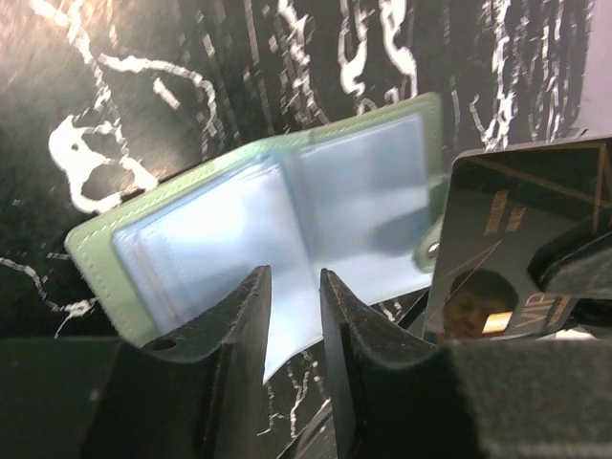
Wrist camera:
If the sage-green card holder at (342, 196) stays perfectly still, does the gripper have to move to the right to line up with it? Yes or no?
Yes.
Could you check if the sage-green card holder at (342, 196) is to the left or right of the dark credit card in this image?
left
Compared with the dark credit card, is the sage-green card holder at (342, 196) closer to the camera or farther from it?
farther
